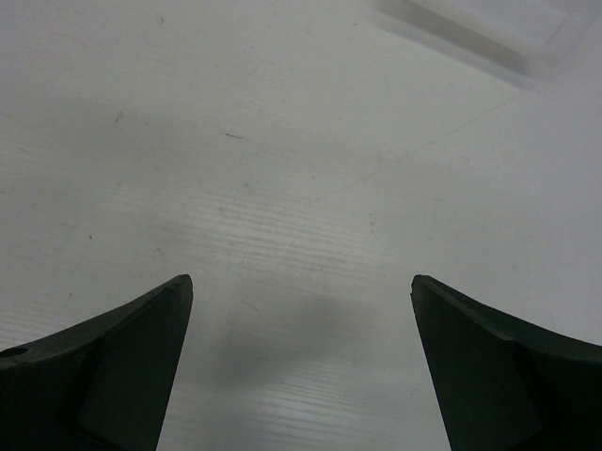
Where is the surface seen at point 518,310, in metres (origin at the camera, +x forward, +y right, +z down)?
(0.231, 0.132, 0.050)

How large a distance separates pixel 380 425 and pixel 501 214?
151 millimetres

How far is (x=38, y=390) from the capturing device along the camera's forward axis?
63 millimetres

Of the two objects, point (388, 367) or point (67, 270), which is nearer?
point (67, 270)

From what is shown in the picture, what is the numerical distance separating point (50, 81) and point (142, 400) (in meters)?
0.178

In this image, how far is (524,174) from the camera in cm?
24.9

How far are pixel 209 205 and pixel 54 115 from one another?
0.091 meters

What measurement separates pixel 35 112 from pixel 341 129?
16.5 centimetres

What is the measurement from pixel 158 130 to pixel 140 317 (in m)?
0.131

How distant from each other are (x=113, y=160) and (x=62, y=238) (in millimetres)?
46

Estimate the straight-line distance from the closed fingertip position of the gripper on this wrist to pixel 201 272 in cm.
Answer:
6.9

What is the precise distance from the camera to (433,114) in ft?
0.789

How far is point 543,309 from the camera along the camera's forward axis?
235mm

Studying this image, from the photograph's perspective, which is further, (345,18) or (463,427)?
(345,18)

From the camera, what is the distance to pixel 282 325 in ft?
0.649

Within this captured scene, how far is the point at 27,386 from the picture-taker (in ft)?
0.198

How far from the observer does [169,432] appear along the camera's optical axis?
177 millimetres

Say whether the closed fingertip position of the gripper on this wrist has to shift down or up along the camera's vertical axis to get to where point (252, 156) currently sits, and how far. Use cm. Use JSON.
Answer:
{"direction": "up", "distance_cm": 6.0}

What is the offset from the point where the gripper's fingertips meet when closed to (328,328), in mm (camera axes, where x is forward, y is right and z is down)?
(54, 12, 35)

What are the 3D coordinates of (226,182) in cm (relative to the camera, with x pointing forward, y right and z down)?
(20.4, -4.5, -2.7)

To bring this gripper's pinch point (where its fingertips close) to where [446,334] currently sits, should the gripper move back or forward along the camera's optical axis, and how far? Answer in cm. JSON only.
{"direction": "back", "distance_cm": 3.5}

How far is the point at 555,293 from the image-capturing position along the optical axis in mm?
239

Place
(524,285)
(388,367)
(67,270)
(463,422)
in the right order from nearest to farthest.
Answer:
1. (463,422)
2. (67,270)
3. (388,367)
4. (524,285)

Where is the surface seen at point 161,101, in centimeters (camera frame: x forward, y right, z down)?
(20.3, -8.1, -7.2)

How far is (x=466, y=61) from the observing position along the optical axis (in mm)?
253

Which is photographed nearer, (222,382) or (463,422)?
(463,422)

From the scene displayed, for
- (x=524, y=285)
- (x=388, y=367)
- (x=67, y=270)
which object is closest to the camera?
(x=67, y=270)
